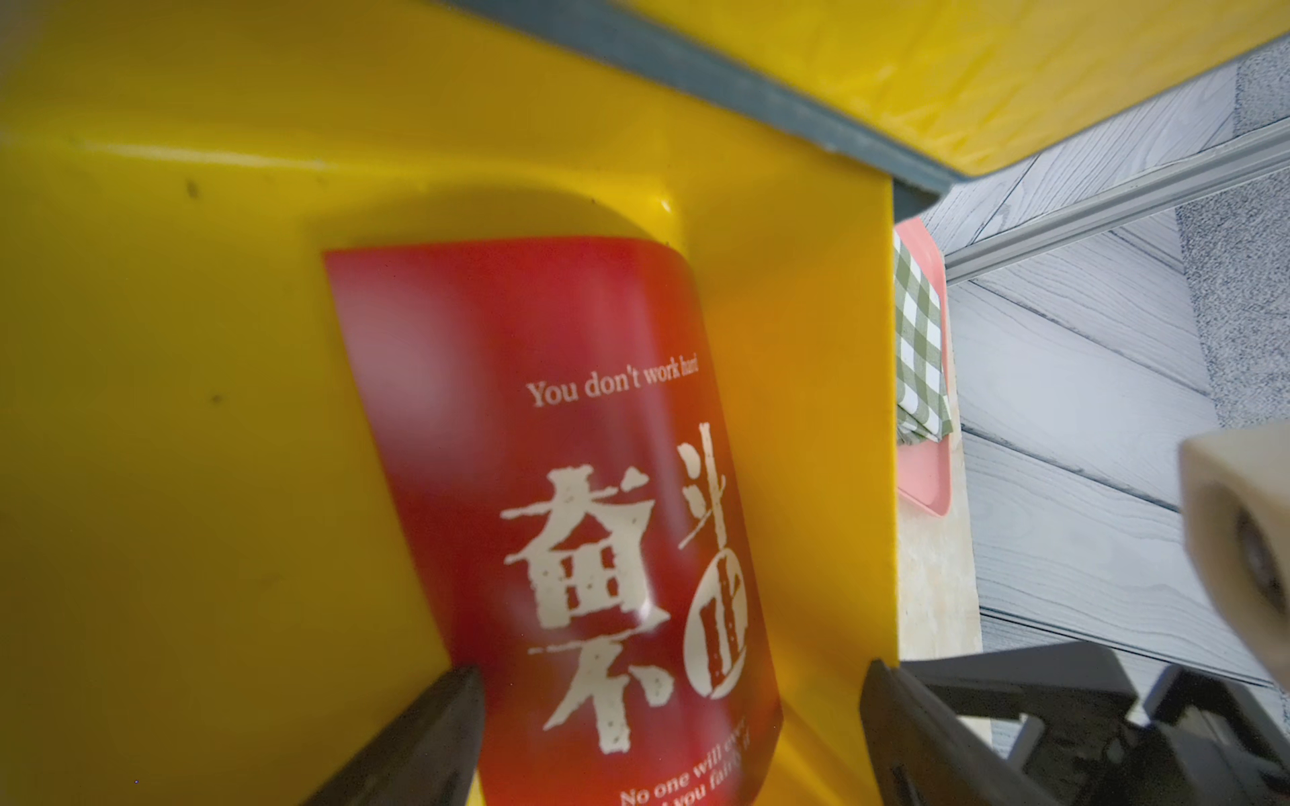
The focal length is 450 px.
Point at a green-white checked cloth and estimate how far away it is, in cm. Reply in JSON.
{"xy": [920, 371], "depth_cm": 42.9}
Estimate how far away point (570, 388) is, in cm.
8.5
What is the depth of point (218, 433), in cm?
7.2
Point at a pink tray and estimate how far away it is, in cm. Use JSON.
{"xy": [920, 460], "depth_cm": 43.9}
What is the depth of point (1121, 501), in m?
0.482
